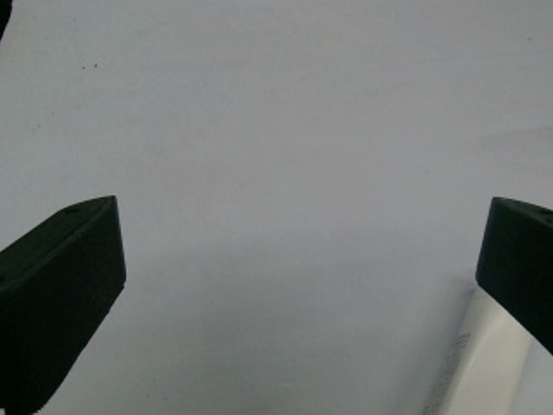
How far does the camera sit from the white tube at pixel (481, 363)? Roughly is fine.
14 cm.
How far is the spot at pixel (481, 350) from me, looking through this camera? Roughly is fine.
14 cm.
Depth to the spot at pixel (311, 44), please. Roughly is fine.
28 cm.
